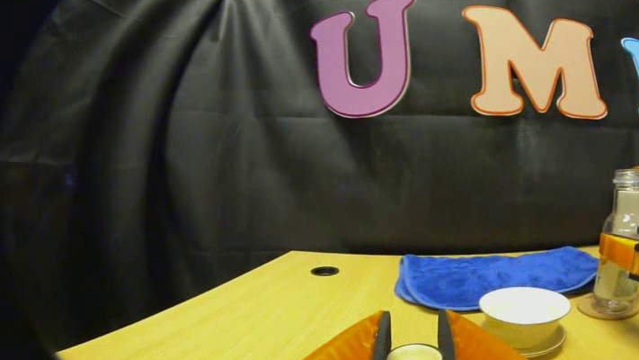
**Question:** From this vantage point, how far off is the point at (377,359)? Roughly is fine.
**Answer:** 9 cm

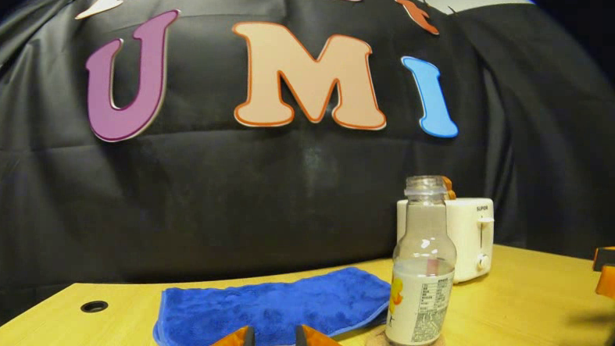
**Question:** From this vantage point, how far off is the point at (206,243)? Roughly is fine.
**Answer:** 42 cm

